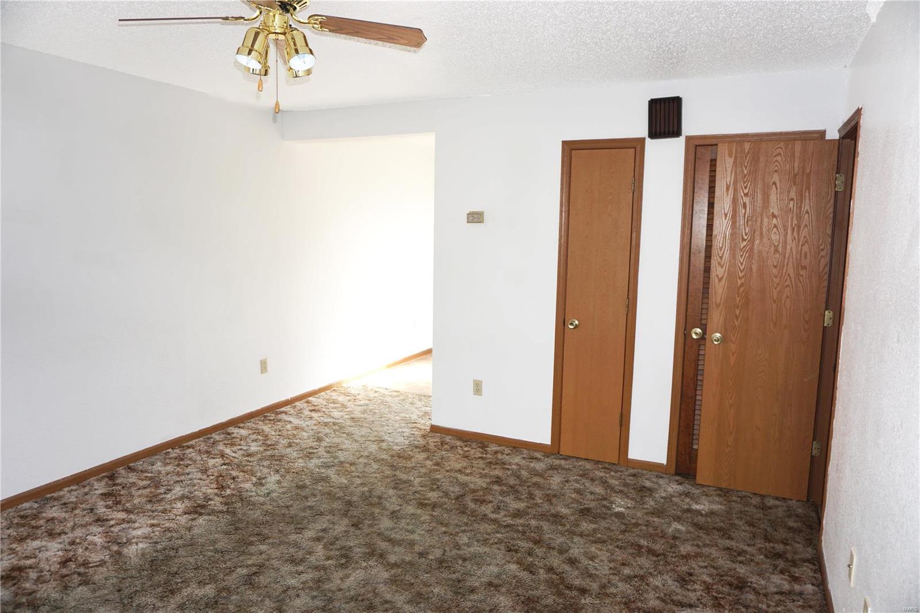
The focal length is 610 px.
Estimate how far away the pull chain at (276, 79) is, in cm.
211.0
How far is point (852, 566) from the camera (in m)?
2.07
